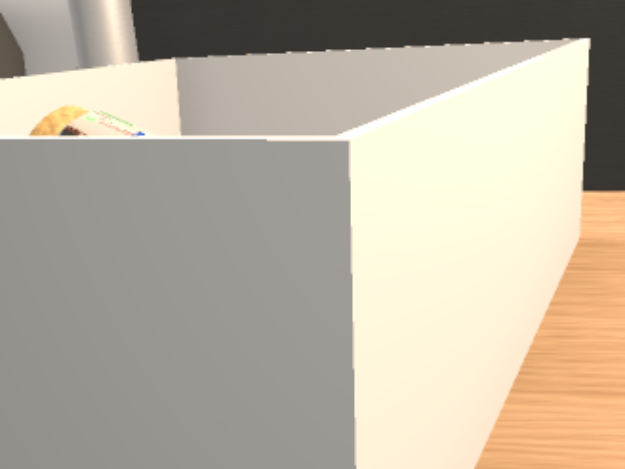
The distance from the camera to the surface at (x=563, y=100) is 613mm.
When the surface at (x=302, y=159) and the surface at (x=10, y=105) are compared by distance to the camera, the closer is the surface at (x=302, y=159).
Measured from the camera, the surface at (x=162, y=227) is 240mm away.
